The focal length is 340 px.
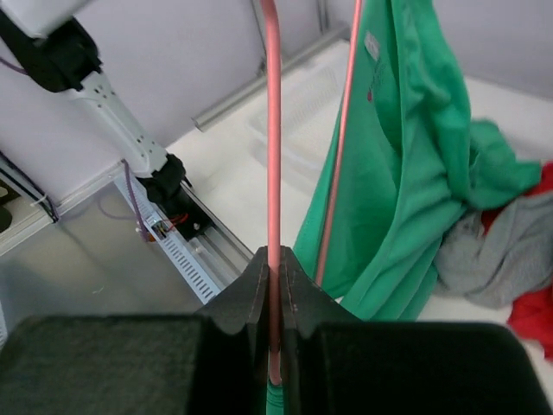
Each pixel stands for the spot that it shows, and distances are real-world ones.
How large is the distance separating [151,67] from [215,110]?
0.655 feet

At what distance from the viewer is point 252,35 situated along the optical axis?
95.0 cm

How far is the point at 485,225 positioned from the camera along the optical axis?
1.766ft

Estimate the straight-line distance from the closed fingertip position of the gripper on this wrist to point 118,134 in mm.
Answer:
516

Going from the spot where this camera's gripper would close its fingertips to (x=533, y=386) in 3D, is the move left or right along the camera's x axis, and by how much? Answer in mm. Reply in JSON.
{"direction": "right", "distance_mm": 24}

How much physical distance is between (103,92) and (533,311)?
2.350 feet

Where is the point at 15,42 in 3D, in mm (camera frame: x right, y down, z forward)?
(-350, -226, 447)

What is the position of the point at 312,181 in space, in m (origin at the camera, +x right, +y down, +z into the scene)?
(0.075, -0.065, 0.731)

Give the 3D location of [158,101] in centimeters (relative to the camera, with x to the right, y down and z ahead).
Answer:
(-32.1, -29.7, 90.5)

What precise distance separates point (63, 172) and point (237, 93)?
515 mm

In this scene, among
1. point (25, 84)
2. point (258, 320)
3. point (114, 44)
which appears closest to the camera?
point (258, 320)

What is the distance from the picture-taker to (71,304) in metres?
0.680

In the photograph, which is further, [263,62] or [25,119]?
[263,62]

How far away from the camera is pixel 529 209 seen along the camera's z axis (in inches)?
20.67

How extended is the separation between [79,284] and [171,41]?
0.619m

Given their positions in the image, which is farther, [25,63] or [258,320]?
[25,63]

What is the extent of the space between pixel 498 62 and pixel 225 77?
0.710m

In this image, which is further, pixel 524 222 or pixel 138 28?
pixel 138 28

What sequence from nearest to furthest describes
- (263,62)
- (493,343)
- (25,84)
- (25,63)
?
(493,343)
(25,63)
(25,84)
(263,62)

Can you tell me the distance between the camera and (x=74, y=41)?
1.569 feet

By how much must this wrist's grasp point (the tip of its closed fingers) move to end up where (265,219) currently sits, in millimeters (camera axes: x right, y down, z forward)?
(-23, -2, 553)

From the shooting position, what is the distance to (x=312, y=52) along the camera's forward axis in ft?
3.464

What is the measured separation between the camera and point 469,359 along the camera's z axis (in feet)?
0.101

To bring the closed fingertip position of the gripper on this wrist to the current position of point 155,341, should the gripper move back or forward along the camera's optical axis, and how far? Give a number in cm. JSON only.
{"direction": "back", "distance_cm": 11.7}

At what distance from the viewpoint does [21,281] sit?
75.0cm

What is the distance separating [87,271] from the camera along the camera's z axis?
72.3 cm

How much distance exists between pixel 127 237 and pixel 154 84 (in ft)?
1.331
